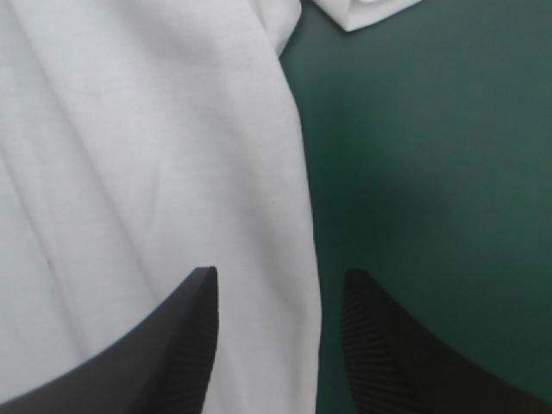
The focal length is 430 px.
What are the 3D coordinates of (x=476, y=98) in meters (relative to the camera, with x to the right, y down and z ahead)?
(0.075, -0.033, 0.159)

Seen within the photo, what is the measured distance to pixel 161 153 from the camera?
0.564 ft

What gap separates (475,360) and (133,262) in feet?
0.48

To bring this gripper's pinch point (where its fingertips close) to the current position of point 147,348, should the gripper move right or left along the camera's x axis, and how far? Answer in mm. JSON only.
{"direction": "left", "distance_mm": 25}

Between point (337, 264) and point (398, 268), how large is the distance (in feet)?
0.08

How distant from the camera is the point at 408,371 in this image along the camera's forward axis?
7.2 centimetres

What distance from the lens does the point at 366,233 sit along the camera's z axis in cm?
17.2

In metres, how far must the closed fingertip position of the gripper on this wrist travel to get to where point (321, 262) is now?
0.06

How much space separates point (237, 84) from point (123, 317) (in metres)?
0.11

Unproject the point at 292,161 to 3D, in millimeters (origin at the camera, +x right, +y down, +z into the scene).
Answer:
(7, -10, 164)

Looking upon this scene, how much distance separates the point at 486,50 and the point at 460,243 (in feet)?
0.24

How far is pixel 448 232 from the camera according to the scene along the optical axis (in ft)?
0.55

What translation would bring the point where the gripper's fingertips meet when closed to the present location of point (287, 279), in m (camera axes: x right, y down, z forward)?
(0.004, 0.006, 0.052)

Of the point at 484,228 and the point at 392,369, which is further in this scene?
the point at 484,228

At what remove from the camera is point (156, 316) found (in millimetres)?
91

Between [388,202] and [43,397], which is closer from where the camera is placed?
[43,397]

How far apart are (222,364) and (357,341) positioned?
10.1cm

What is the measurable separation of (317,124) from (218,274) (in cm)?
7.4

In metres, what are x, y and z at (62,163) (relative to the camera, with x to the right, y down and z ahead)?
(-0.088, -0.010, 0.178)

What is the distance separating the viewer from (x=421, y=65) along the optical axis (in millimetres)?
159

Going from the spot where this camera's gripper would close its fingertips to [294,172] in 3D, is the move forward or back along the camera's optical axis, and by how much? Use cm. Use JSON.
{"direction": "forward", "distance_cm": 4.2}

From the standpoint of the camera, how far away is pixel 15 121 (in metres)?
0.18

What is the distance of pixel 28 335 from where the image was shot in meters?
0.20

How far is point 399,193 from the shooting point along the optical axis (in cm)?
16.8
